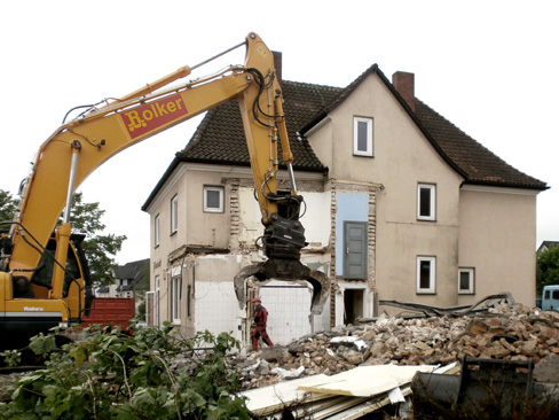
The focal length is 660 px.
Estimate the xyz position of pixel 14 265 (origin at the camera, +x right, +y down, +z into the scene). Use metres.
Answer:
(-3.73, 0.78, 9.34)

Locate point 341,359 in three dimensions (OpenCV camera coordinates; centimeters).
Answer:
(103, 246, 1077)

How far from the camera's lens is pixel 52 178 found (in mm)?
9874

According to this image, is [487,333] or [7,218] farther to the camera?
[7,218]

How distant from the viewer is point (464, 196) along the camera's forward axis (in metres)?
22.0

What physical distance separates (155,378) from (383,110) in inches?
645

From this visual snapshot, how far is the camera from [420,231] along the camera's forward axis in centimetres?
2028

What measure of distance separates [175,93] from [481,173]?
14332mm

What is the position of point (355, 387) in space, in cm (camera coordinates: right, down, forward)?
(88, 205, 759)

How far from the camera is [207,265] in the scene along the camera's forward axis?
1809 centimetres

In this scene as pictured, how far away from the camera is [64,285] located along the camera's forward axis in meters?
9.85

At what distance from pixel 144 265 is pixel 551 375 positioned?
74636mm

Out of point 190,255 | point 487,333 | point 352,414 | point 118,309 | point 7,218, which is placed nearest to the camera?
point 352,414

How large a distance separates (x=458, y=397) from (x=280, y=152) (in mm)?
12869

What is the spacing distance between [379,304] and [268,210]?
31.1 feet

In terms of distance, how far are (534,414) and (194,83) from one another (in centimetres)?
758

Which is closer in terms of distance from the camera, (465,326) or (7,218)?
(465,326)

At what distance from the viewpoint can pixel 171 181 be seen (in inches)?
811

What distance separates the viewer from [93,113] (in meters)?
10.3

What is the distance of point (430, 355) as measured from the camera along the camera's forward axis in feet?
31.9

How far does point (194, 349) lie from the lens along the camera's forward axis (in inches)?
219

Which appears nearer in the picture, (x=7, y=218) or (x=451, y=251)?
(x=451, y=251)

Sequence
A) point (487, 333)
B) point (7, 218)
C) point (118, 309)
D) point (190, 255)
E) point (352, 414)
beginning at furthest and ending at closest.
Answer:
point (7, 218), point (118, 309), point (190, 255), point (487, 333), point (352, 414)
